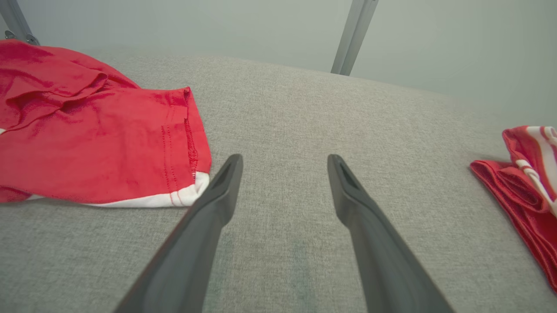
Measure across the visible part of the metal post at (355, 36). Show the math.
Physical span ≈ 6.7 cm
Endpoints: (342, 32), (363, 39)
Span in the image = √((363 - 342)² + (39 - 32)²) = 22 px
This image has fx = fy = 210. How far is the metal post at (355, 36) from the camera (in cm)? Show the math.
Depth = focal length · physical span / span in the image = 210 · 6.7 / 22 = 64.0 cm
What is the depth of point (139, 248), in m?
0.127
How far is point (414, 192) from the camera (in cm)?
18.5
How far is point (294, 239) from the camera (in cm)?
14.4
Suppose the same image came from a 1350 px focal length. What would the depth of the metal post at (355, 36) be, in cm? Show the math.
Depth = focal length · physical span / span in the image = 1350 · 6.7 / 22 = 411.1 cm
